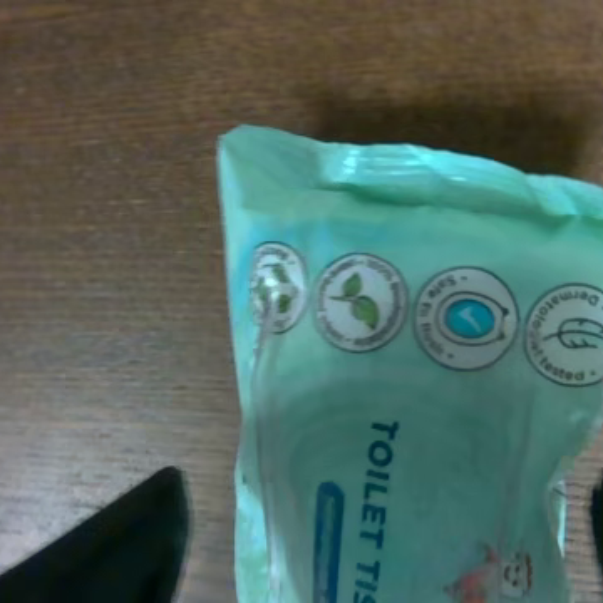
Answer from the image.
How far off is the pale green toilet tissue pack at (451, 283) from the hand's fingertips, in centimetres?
4.4

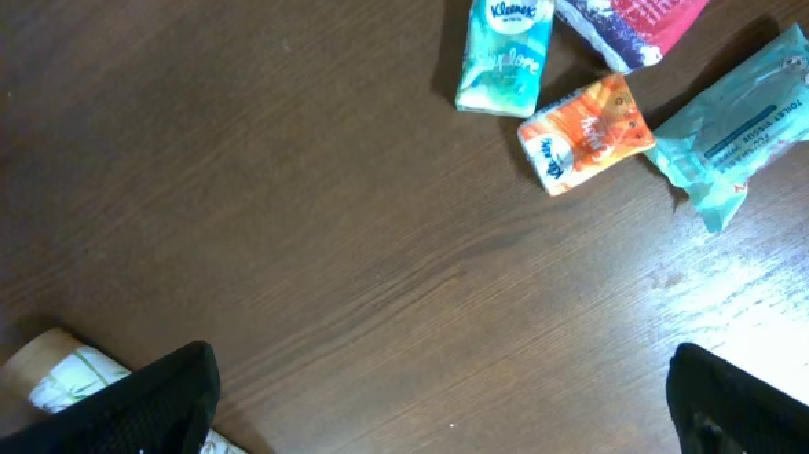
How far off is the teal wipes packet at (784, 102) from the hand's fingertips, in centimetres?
29.1

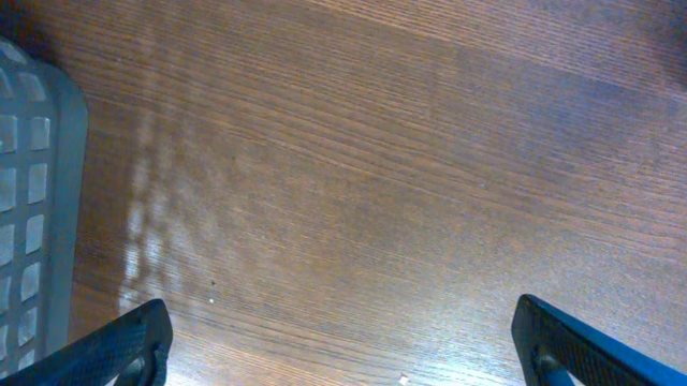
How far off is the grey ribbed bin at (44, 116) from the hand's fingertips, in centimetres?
25.0

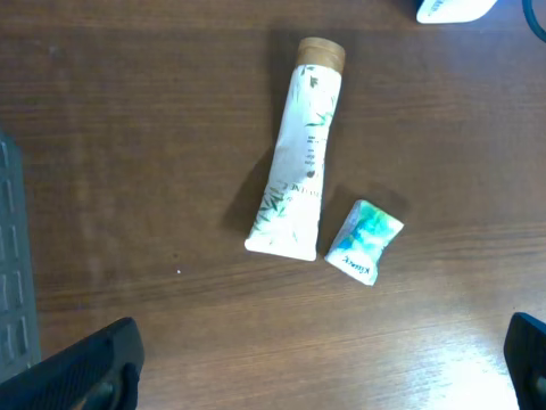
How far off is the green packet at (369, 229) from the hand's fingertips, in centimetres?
27.1

